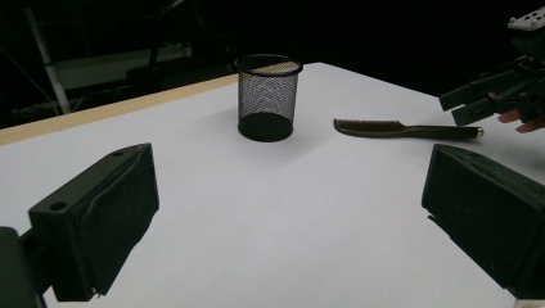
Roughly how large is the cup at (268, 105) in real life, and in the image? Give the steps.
Physical size ≈ 12.7 cm
Opposite edges: (268, 54), (268, 141)
Size in the image = 141 − 54 = 87 px
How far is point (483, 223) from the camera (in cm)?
6.9
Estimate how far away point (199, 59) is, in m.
1.429
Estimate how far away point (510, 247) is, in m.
0.063
